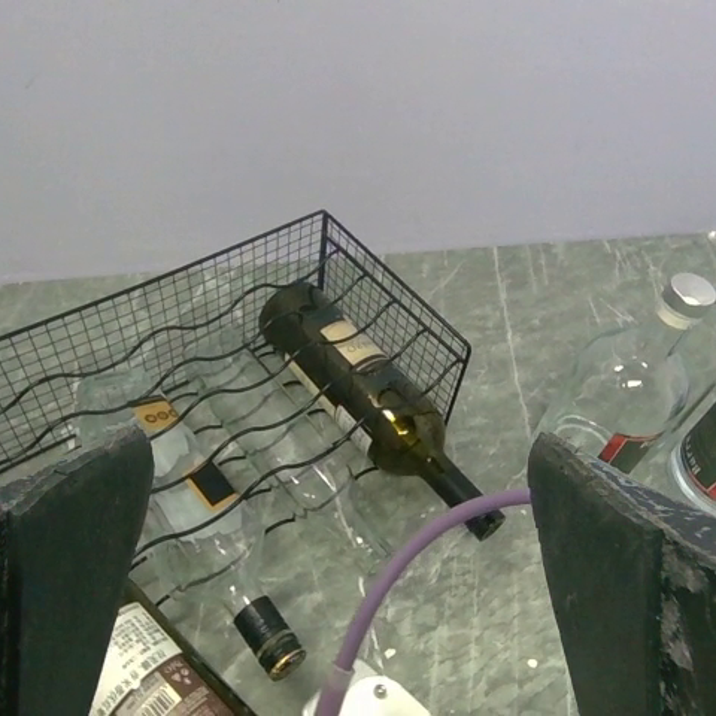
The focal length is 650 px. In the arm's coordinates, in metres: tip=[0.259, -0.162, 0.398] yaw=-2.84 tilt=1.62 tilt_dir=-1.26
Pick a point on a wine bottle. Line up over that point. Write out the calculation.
Wine bottle: pixel (158, 682)
Spot straight below the gripper: below the image
Error right in the image ≈ -0.068 m
Error up in the image ≈ 0.015 m
Image right, in the arm's axes = (cos(yaw), sin(yaw)) = (cos(-2.84), sin(-2.84)) = (-0.955, -0.297)
Image up, in the arm's axes = (-sin(yaw), cos(yaw)) = (0.297, -0.955)
Move = error right · image right + error up · image up = -0.068 · (-0.955, -0.297) + 0.015 · (0.297, -0.955) = (0.069, 0.006) m
Goal = tip + move = (0.259, -0.162) + (0.069, 0.006) = (0.328, -0.156) m
Length of the move = √(0.069² + 0.006²) = 0.069 m
Lined up before the move (within 0.02 m)? 0.069 ≥ 0.02, so no
